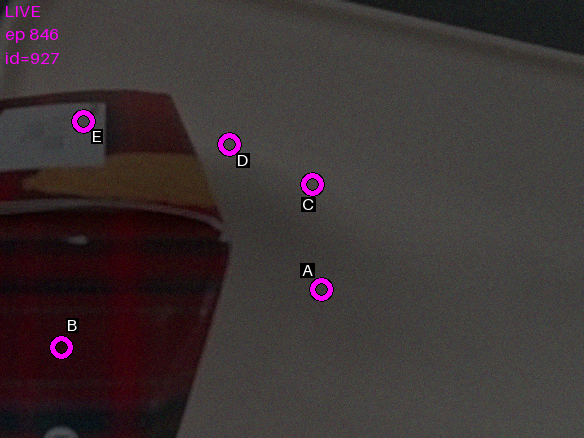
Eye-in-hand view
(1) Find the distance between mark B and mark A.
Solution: 213 millimetres
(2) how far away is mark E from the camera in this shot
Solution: 138 millimetres
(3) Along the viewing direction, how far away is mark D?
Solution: 287 millimetres
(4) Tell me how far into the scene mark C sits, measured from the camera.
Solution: 297 millimetres
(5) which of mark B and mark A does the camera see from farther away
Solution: Mark A
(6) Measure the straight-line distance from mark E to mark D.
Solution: 149 millimetres
